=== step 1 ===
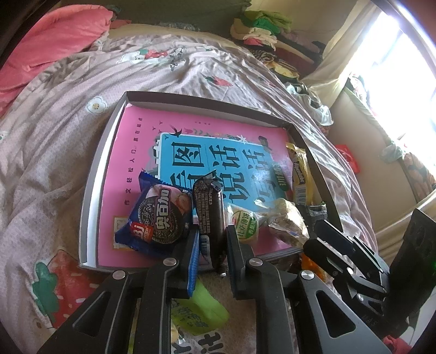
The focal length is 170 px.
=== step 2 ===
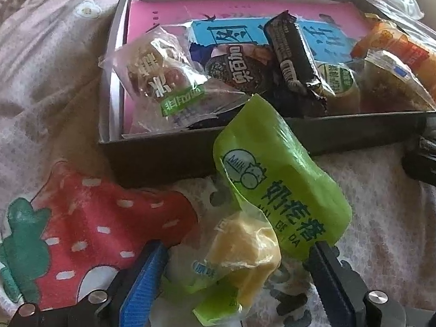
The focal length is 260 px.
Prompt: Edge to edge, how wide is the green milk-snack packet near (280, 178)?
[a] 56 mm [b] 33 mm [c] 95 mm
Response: b

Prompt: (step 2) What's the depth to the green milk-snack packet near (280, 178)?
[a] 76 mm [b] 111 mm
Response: b

